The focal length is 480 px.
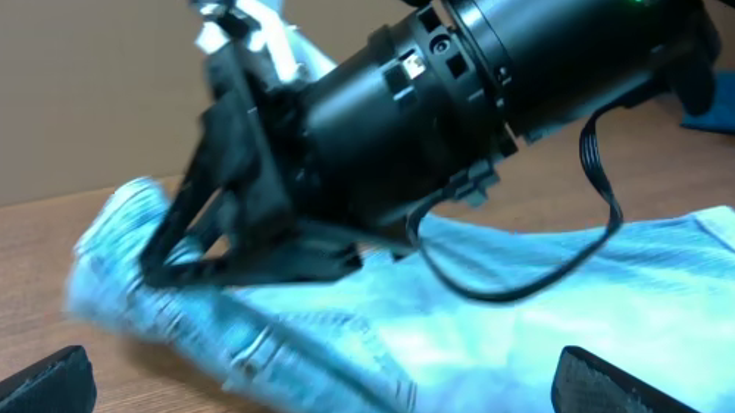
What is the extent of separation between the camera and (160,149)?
1.835 feet

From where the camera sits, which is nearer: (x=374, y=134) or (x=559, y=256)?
(x=374, y=134)

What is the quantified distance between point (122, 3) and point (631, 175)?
1.901 feet

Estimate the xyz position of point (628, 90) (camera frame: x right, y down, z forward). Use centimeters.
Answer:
(6.8, -3.0, 12.9)

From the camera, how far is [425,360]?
31.9 cm

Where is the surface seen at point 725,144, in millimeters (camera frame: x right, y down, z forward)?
(442, -77, 623)

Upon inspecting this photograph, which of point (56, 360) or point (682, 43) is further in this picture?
point (682, 43)

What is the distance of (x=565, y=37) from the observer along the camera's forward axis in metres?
0.117

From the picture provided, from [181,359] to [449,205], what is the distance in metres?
0.300

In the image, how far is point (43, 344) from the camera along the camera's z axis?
0.338 metres

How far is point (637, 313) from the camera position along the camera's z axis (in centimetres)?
35.4

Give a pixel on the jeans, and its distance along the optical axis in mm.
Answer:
[488, 319], 351 mm

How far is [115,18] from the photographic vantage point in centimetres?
46.9

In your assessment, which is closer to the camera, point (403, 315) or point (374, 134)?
point (374, 134)

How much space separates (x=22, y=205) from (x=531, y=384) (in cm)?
55.9

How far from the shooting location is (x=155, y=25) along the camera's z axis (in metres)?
0.488

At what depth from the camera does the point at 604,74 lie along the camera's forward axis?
12.2 cm

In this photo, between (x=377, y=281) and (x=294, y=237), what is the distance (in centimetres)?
24.8
